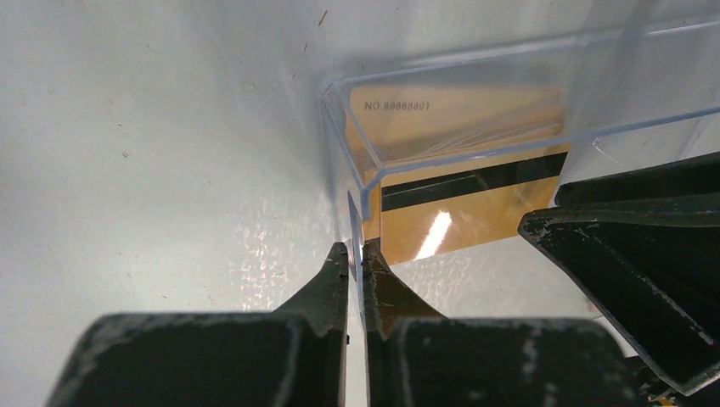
Seen from the camera, the point at 626,48 lies at a depth of 15.1 cm.
The point at 19,49 is at a depth of 9.9 cm.
The point at 661,354 is at a depth of 12.5 cm.
The z-distance from the camera to the point at 541,35 is 13.7 cm.
From the camera's viewpoint, the farther of the point at 43,117 and the point at 532,272 is the point at 532,272.
The depth of the point at 118,179 is 12.7 cm.
